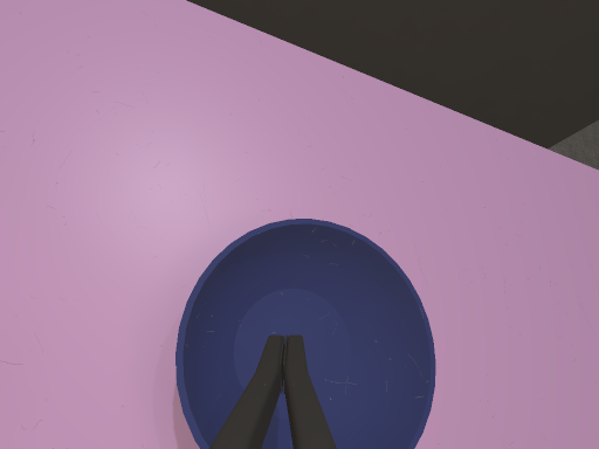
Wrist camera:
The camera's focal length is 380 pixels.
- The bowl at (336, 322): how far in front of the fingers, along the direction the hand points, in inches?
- It's 2.5 inches.
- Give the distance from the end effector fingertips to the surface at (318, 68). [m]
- roughly 0.222 meters
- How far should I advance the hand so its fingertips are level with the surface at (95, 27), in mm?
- It's 112 millimeters.
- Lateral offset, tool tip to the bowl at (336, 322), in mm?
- 27 millimeters to the right or so.
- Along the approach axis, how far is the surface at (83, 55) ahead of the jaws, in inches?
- 3.9 inches.
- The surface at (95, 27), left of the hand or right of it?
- Confirmed: left.
